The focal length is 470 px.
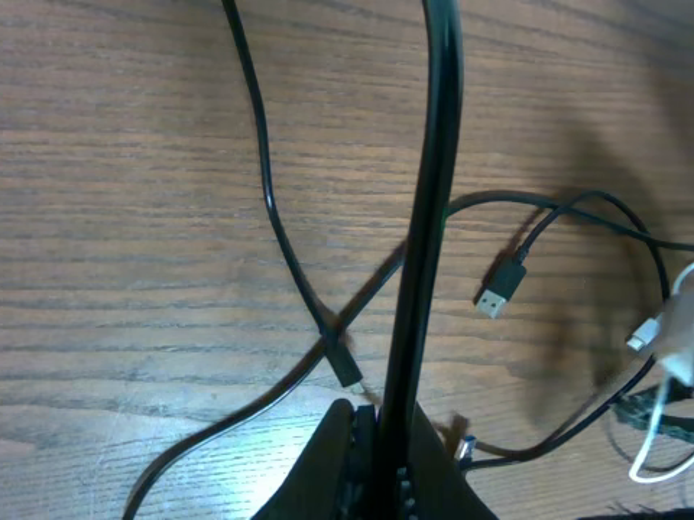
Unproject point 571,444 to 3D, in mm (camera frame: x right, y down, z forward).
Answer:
(142, 116, 285)

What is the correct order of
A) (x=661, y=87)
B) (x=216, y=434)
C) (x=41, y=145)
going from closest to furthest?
(x=41, y=145) → (x=216, y=434) → (x=661, y=87)

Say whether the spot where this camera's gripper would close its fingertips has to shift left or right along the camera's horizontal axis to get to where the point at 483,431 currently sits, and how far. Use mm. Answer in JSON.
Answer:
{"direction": "right", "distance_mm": 75}

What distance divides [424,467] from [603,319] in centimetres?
26.5

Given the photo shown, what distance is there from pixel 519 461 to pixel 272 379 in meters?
0.160

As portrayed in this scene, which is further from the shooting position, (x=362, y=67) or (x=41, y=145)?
(x=362, y=67)

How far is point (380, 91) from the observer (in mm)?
241

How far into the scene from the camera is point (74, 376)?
0.220 m

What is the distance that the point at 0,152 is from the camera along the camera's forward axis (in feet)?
0.680

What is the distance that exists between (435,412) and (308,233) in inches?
4.87

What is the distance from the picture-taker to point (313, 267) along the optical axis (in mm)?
241

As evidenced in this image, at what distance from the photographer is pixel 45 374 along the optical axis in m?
0.218

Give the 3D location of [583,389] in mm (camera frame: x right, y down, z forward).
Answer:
(148, 81, 284)

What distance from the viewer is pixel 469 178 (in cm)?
25.6

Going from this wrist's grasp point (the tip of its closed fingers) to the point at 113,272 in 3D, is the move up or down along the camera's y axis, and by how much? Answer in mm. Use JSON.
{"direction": "up", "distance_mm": 28}

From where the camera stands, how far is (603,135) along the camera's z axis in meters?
0.273

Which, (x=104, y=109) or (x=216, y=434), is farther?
(x=216, y=434)

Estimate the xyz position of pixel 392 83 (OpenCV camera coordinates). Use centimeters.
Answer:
(2.4, -9.2, 24.2)

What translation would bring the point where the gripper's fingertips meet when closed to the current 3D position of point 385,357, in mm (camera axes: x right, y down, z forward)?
(16, 19, 158)

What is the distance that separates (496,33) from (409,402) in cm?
24.1

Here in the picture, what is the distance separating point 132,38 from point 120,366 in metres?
0.149

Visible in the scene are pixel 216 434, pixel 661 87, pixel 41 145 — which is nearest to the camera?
pixel 41 145

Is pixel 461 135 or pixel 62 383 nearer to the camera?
pixel 62 383

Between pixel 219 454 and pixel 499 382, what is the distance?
0.159m

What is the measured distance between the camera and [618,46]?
27.0cm

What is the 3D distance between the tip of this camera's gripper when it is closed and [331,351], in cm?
15.1

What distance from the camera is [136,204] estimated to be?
22.0 cm
